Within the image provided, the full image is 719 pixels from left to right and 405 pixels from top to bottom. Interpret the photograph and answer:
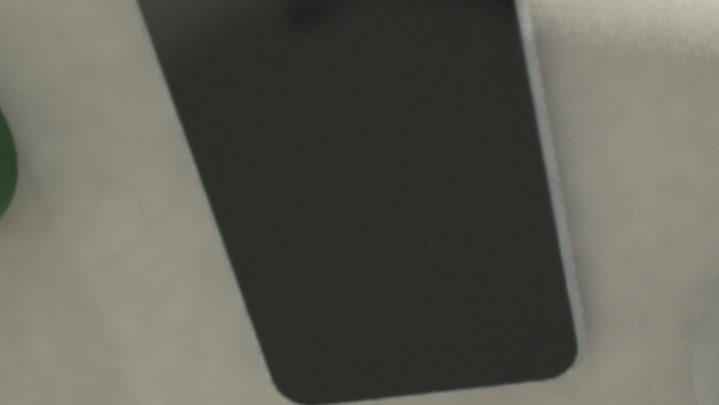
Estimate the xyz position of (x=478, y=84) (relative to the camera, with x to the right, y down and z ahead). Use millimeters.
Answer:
(22, -22, 157)

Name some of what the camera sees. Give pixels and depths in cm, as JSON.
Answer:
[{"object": "phone", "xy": [375, 181], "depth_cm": 16.9}]

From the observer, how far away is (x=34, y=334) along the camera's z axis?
21.2 centimetres

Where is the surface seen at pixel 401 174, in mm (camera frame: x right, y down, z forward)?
(8, -6, 168)

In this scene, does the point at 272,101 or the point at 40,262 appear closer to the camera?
the point at 272,101

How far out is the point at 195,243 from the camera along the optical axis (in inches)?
7.57

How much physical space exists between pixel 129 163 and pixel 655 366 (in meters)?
0.126

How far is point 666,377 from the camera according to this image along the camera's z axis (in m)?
0.186

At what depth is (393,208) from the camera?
17.1 cm

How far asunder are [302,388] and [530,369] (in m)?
0.053

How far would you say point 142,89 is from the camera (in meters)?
0.179

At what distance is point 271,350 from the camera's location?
19.1 centimetres

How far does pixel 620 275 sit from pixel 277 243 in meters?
0.074

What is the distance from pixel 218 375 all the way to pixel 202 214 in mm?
44

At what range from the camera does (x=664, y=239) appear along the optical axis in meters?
0.173

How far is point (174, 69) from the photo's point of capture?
0.166 metres
